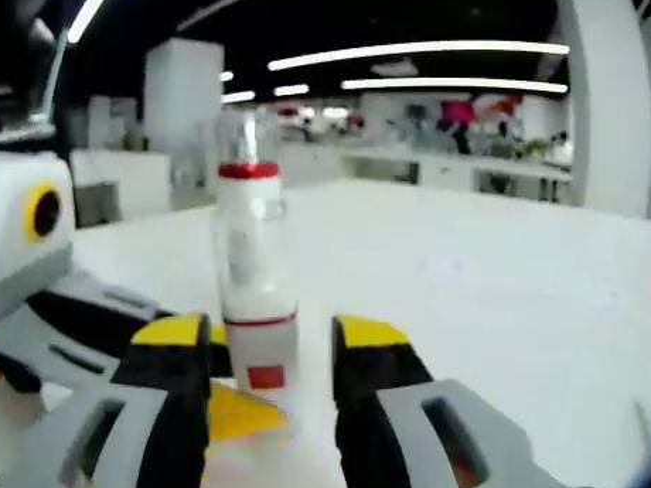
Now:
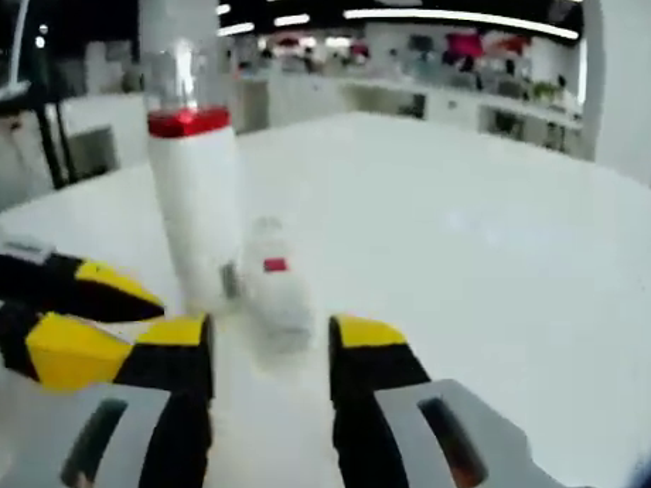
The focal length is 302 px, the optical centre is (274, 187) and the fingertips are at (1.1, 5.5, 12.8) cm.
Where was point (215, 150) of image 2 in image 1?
[266, 204]
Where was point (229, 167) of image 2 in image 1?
[272, 220]
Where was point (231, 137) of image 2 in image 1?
[279, 188]
